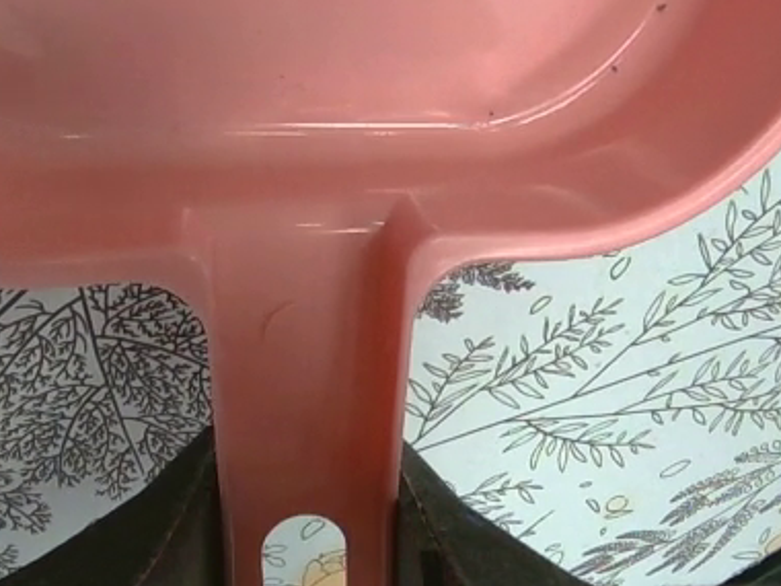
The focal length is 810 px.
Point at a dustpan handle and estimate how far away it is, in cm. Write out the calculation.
Location: (311, 315)
Endpoints: (220, 480), (396, 471)
Span in pixels = √((396 - 220)² + (480 - 471)²) = 176 px
Real span ≈ 2.5 cm
Distance = focal length × real span / span in pixels = 810 × 2.5 / 176 = 11.5 cm
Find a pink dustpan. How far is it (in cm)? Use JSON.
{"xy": [278, 87], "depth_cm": 11.5}
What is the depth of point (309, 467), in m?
0.12
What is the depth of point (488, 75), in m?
0.12
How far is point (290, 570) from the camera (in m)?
0.19
